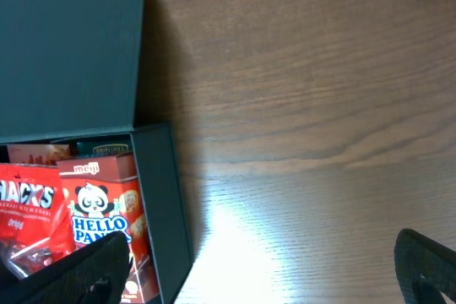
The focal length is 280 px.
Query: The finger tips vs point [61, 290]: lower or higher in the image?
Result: higher
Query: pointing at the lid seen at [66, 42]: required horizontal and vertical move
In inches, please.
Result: left by 7.3; up by 2.3
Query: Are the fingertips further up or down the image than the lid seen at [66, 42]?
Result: down
